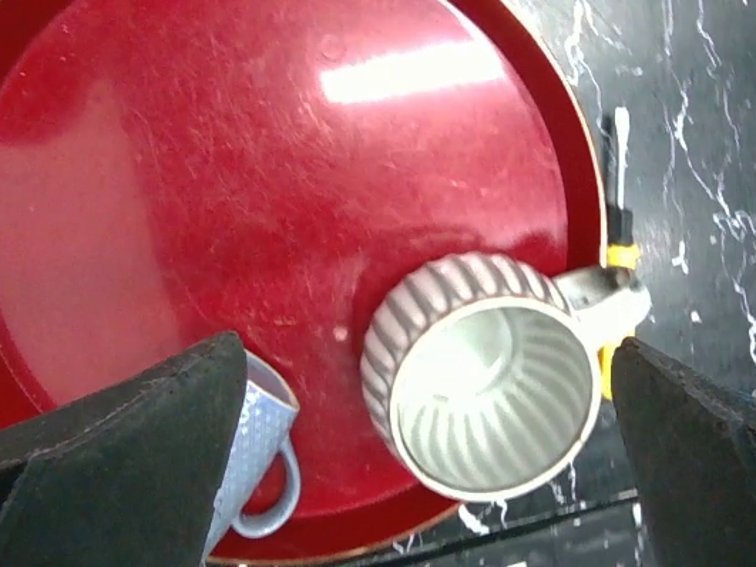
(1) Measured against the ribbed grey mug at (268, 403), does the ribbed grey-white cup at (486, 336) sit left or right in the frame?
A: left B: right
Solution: B: right
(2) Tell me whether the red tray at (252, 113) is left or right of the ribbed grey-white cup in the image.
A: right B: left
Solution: B: left
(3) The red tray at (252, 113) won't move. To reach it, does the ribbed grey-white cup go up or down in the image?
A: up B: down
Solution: A: up
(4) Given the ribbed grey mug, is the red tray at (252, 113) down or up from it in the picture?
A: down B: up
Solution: B: up
